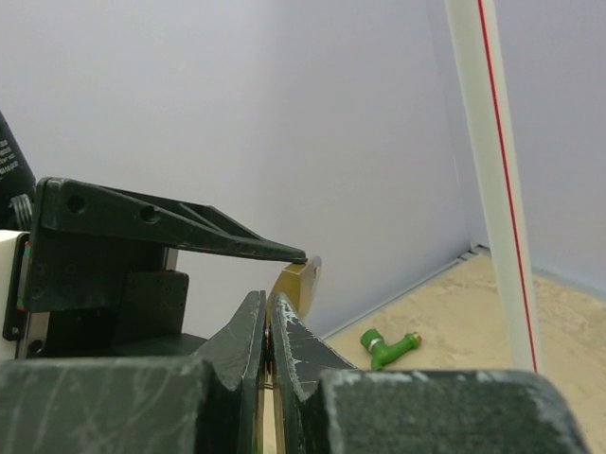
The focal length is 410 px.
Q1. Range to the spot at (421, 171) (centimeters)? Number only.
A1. 89.5

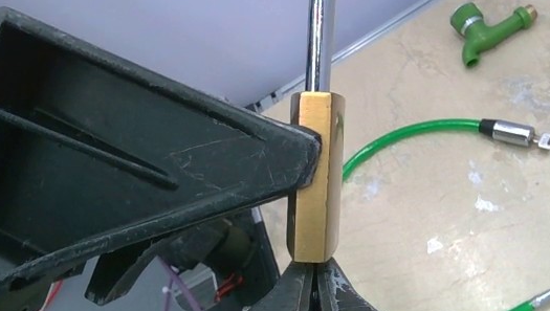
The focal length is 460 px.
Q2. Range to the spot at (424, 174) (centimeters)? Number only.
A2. 52.5

